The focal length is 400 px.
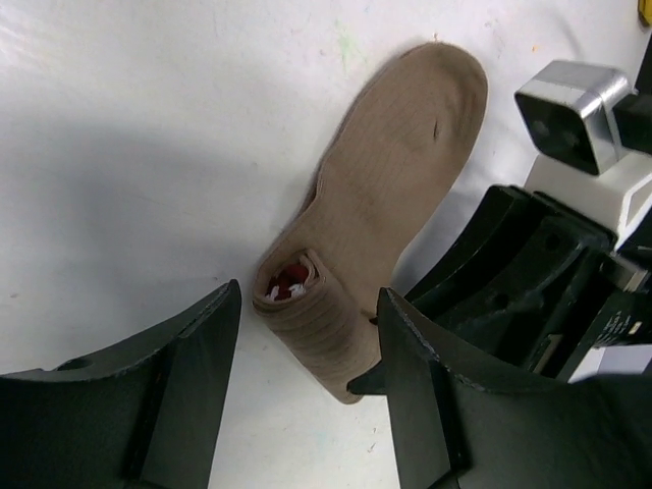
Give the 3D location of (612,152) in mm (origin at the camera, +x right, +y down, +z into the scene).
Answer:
(123, -40, 168)

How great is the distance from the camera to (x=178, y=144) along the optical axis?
0.459 ft

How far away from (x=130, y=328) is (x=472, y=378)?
125 millimetres

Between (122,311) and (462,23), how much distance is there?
220mm

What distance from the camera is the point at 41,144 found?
115 mm

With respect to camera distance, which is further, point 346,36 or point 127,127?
point 346,36

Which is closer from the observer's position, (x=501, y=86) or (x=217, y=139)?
(x=217, y=139)

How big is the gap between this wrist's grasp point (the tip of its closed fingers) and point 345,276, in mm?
53

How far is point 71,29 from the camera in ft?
0.371

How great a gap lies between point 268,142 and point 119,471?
12.4cm

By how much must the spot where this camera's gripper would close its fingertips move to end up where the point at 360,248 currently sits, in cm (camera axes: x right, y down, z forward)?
(2.4, -1.7, 5.5)

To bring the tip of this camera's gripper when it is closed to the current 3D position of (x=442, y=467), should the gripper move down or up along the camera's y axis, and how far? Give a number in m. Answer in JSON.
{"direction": "down", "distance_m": 0.022}

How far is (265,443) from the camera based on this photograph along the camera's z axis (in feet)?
0.678

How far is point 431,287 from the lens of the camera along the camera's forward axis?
0.204 meters

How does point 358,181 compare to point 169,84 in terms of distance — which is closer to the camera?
point 169,84

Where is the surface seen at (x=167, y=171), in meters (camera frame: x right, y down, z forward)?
(-0.055, -0.027, 0.140)

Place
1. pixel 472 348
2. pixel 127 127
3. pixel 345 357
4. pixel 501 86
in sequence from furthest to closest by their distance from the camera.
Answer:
1. pixel 501 86
2. pixel 345 357
3. pixel 127 127
4. pixel 472 348

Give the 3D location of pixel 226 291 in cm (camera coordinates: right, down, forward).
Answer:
(-3.3, 1.5, 13.3)

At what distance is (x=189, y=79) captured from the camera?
13.7cm

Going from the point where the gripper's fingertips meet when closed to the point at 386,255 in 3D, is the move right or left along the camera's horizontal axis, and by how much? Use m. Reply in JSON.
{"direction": "right", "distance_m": 0.040}

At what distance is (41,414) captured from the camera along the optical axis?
0.163 ft

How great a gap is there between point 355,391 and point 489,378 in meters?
0.138

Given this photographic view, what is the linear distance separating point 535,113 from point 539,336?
10.2 cm

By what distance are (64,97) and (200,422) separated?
0.101 m

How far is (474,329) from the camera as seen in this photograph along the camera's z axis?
0.602ft

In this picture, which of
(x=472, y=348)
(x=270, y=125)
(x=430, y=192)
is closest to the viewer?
(x=472, y=348)

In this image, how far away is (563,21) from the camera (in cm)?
28.3
